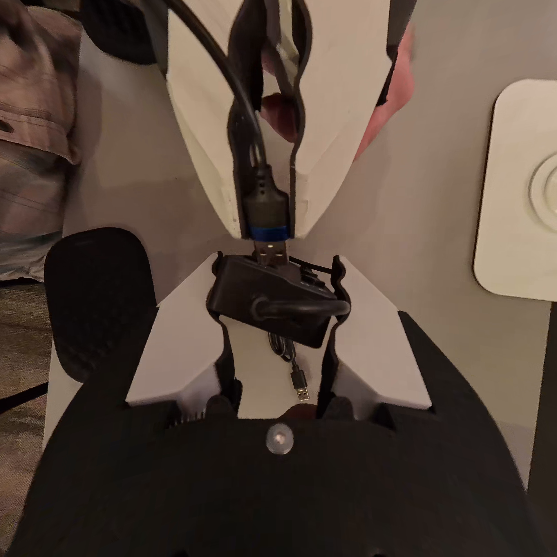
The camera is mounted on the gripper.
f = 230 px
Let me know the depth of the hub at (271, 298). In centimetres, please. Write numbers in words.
nine centimetres
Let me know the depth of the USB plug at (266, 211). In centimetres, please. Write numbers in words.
eight centimetres
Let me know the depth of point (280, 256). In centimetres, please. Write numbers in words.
eight centimetres
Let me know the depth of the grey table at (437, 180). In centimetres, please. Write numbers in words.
twenty-six centimetres
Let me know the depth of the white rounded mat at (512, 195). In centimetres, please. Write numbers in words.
twenty-five centimetres
